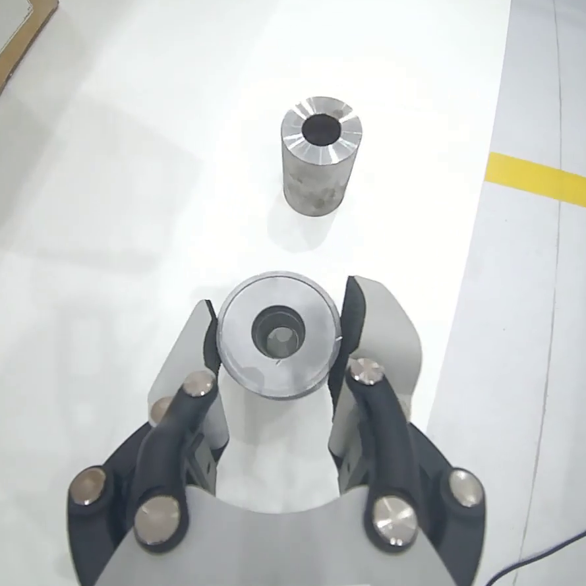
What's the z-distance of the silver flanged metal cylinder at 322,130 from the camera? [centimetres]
~15.7 centimetres
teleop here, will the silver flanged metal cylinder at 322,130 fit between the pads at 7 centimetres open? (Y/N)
Y
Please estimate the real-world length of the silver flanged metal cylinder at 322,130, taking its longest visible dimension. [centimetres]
~6.3 centimetres
